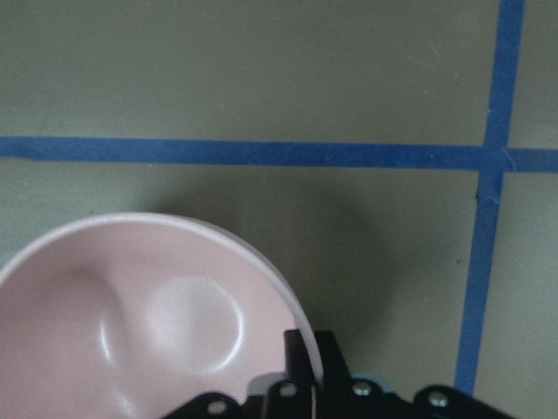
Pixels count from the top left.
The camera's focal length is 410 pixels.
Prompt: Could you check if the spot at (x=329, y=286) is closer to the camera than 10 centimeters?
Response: no

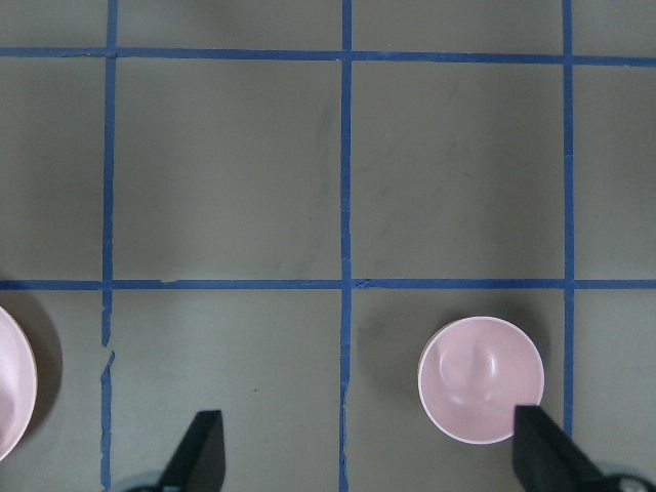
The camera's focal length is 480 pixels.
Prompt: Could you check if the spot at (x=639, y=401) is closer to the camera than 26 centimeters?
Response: no

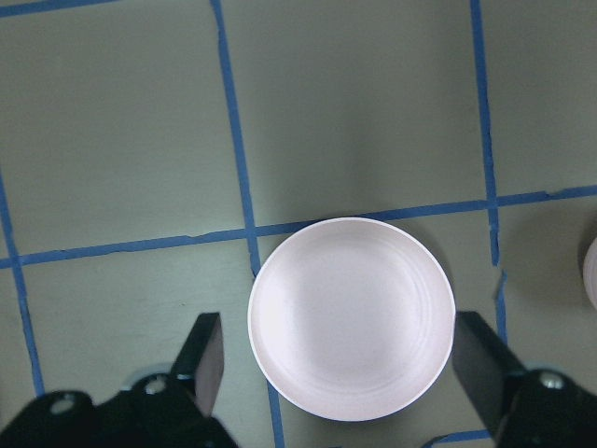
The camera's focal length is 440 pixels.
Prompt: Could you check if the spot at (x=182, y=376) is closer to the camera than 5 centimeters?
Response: no

